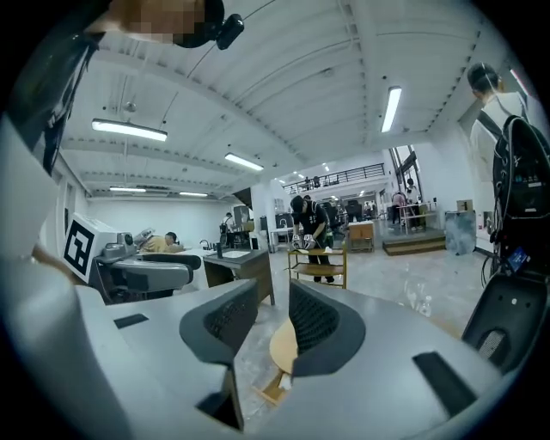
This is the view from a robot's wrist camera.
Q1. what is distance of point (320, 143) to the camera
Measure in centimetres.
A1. It's roughly 298.3 cm from the lens.

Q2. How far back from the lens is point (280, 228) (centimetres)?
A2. It's about 451.5 cm away.

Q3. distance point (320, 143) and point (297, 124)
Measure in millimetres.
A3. Estimated: 1066 mm.

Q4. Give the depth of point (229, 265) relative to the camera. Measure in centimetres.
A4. It's 128.2 cm away.

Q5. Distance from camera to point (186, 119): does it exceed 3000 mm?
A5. no

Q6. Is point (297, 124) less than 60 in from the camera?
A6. no

